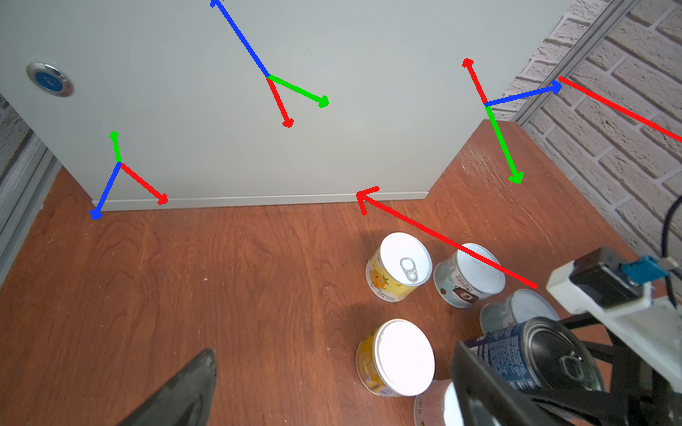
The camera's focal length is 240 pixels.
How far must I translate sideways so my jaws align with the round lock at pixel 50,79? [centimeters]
left: 23.7

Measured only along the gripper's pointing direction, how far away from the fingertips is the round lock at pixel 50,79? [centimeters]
17.4

